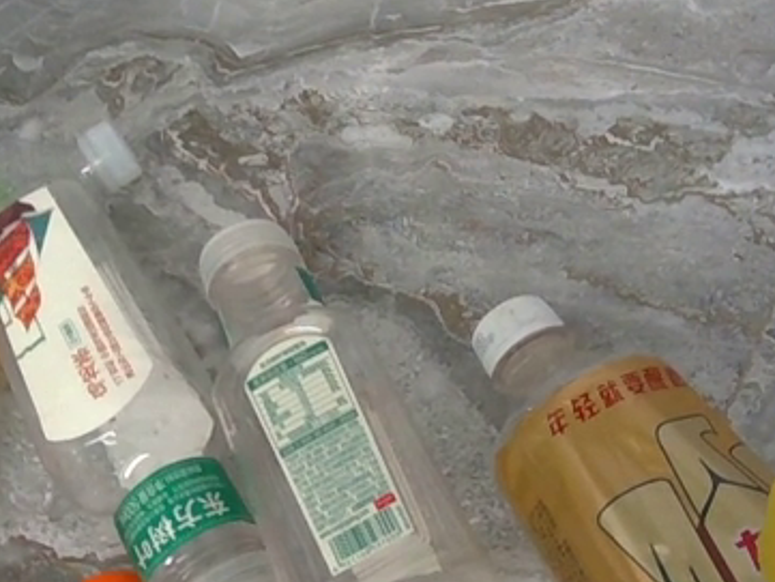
(1) Sweeping the white-and-green label at <329, 460> closer to the amber tea bottle at <619, 492>: fingers go on which side of the white-and-green label at <329, 460>, left or right, in the camera view?
Solution: left
(2) Scanning the photo from the right edge inward, does the white-and-green label at <329, 460> show up later than the amber tea bottle at <619, 492>?
Solution: yes
